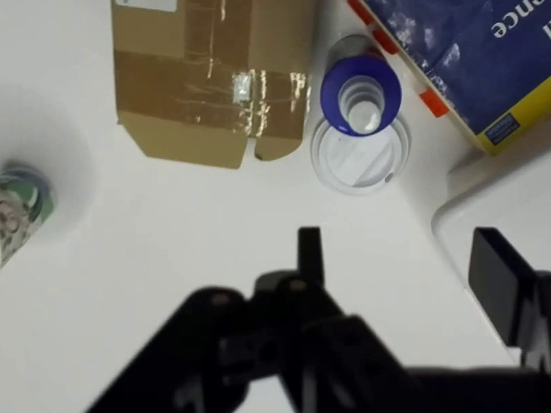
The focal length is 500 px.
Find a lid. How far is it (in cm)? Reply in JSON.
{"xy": [358, 163], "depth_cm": 45.5}
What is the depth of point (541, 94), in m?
0.396
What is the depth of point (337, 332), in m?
0.098
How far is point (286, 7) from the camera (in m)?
0.365
